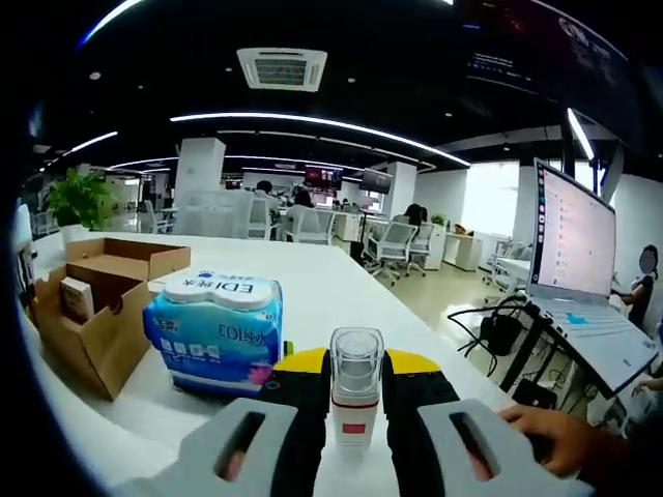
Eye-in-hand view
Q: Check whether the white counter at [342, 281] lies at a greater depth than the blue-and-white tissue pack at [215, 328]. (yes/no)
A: Yes
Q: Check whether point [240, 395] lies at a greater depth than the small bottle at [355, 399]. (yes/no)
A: Yes
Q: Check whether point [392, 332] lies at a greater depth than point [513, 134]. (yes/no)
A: No
